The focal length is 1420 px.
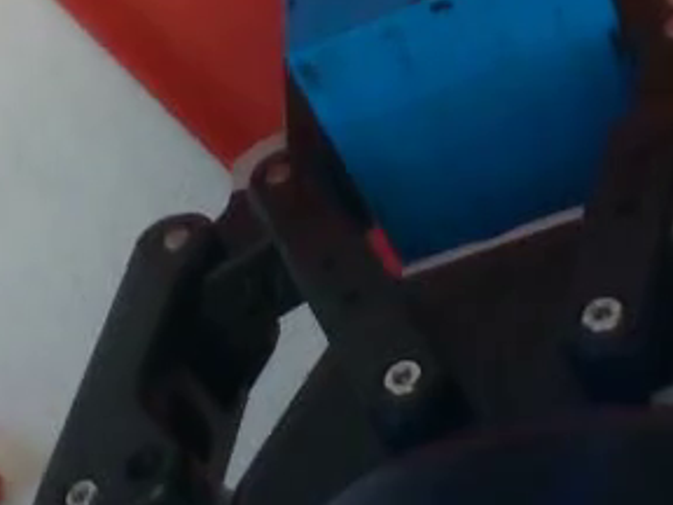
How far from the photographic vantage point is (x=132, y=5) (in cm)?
36.3

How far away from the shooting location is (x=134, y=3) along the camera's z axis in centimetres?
36.3

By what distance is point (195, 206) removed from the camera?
1.330 feet

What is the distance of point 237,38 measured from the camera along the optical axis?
37.1cm

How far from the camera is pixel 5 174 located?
395 mm

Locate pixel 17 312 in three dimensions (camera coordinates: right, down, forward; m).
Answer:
(-0.096, 0.018, 0.425)

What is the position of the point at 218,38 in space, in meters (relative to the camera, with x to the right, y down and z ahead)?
(-0.031, -0.056, 0.371)

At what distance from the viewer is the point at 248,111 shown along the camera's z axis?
38.5cm

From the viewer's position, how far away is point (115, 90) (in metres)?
0.381

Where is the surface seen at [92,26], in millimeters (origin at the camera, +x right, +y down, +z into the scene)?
(-61, -57, 353)

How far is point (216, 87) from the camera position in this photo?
37.9 cm

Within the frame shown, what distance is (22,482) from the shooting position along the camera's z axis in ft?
1.533
